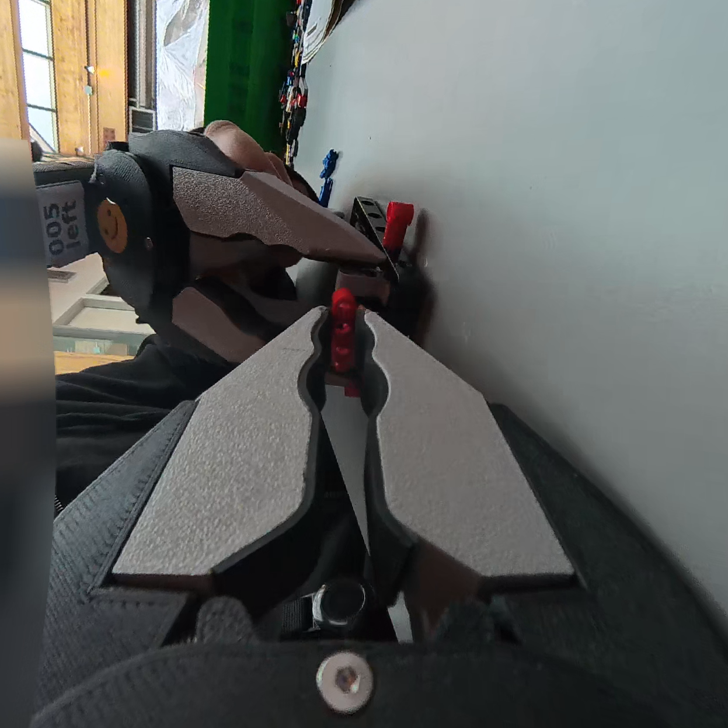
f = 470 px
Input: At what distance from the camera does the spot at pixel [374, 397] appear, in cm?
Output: 11.3 centimeters.
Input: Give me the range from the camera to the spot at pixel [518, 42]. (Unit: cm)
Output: 11.6 centimeters or so.
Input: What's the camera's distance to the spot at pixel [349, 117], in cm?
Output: Roughly 28.0 centimeters from the viewpoint.
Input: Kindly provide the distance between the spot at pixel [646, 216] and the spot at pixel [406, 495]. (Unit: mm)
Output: approx 60 millimeters
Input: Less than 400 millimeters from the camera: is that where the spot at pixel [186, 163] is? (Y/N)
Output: Y
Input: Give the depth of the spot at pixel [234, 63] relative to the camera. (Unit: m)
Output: Looks like 0.570 meters.
